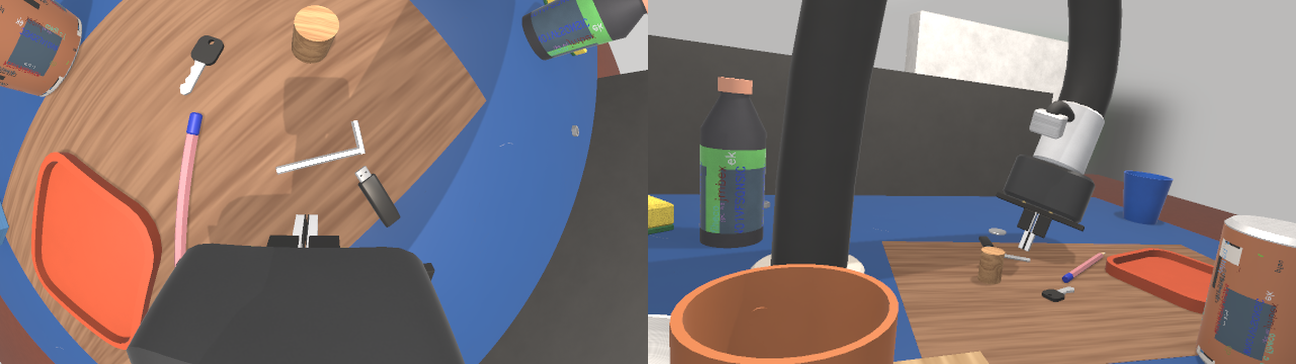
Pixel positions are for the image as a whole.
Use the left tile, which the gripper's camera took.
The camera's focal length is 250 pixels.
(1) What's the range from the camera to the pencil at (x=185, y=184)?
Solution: ~124 mm
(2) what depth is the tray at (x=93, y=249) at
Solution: ~117 mm
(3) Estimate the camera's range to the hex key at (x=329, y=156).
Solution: ~141 mm
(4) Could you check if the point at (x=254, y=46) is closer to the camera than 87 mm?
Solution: no
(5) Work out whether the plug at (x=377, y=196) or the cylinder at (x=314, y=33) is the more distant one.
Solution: the plug
